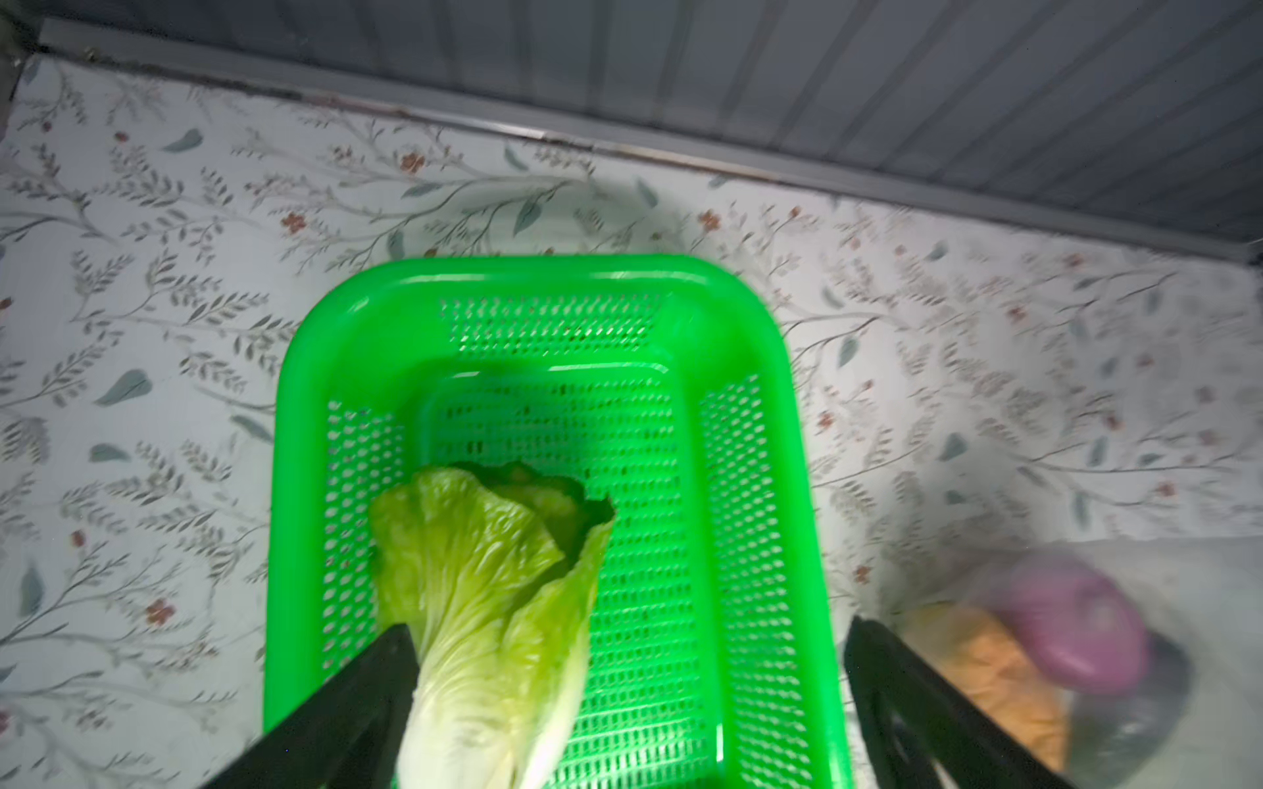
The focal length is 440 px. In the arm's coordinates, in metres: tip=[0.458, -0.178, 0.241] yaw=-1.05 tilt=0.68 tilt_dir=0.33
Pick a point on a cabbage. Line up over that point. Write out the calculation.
Cabbage: pixel (489, 563)
Going straight down, the gripper lands at: (586, 562)
Gap right in the picture ≈ -0.046 m
Gap up in the picture ≈ 0.001 m
Picture right, in the arm's axes = (cos(yaw), sin(yaw)) = (cos(-1.05), sin(-1.05)) = (0.498, -0.867)
Picture up, in the arm's axes = (-sin(yaw), cos(yaw)) = (0.867, 0.498)
Move = gap right · picture right + gap up · picture up = -0.046 · (0.498, -0.867) + 0.001 · (0.867, 0.498) = (-0.022, 0.040) m
New position = tip + move = (0.458, -0.178) + (-0.022, 0.040) = (0.436, -0.138) m
Length of the move = √((-0.022)² + 0.040²) = 0.046 m
Lined up to begin with (within 0.02 m)? 0.046 ≥ 0.02, so no
